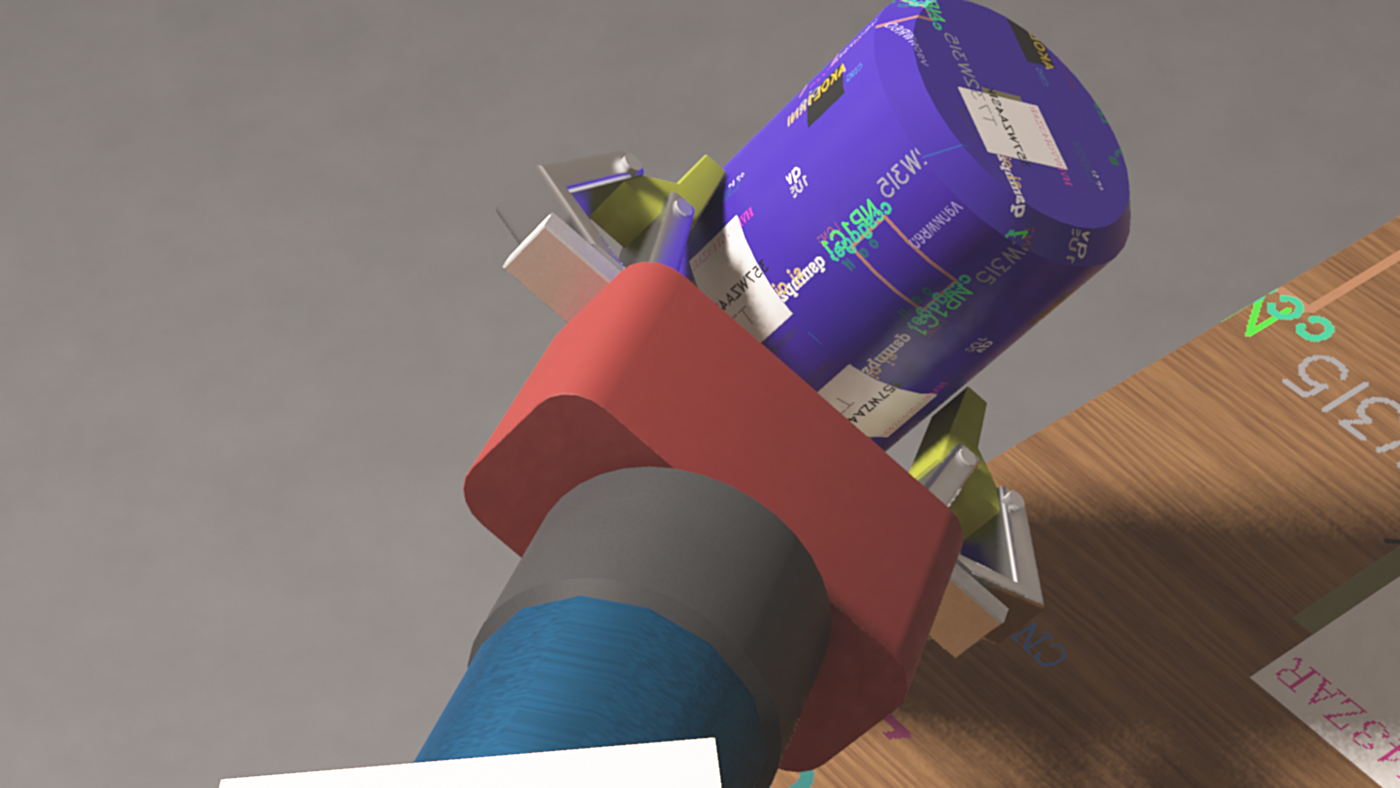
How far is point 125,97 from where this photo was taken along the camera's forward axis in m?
1.904

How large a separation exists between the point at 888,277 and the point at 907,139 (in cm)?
3.2

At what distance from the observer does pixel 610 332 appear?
0.571 meters

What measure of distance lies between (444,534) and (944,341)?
0.996m

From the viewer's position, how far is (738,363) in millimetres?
587

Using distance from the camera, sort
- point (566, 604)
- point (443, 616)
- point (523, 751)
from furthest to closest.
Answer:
point (443, 616) > point (566, 604) > point (523, 751)

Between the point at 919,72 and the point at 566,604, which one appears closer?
the point at 566,604

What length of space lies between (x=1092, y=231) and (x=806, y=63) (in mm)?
1294

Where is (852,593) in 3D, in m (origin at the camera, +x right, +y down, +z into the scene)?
(0.030, 0.040, 0.567)

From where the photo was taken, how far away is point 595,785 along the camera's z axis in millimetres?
463

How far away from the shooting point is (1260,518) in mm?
762

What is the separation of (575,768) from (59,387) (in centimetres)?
128.7

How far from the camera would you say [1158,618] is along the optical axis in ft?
2.422

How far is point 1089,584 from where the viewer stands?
2.453 feet

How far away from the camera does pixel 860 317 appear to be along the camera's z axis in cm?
62.8

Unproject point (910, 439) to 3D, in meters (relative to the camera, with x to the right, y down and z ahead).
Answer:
(0.121, 0.026, 1.644)

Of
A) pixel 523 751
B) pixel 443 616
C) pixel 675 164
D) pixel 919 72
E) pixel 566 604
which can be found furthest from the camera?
pixel 675 164

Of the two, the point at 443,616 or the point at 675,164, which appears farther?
the point at 675,164

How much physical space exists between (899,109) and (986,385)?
3.521 feet

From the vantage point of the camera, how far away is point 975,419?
65.9 centimetres

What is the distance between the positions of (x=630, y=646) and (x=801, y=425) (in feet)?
0.310

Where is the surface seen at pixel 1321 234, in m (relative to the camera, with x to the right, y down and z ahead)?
(0.382, -0.098, 1.758)
